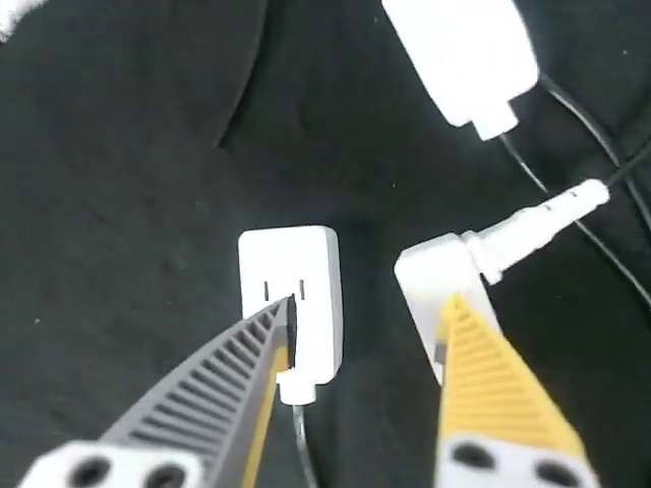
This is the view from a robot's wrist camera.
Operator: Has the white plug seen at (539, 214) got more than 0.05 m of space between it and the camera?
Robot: Yes
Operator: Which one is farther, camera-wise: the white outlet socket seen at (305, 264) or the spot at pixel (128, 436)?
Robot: white outlet socket seen at (305, 264)
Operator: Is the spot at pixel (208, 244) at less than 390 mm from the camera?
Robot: Yes
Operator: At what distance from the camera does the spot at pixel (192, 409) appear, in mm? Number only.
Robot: 87
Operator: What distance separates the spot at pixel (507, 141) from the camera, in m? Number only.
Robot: 0.152
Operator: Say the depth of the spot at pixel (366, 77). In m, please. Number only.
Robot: 0.162
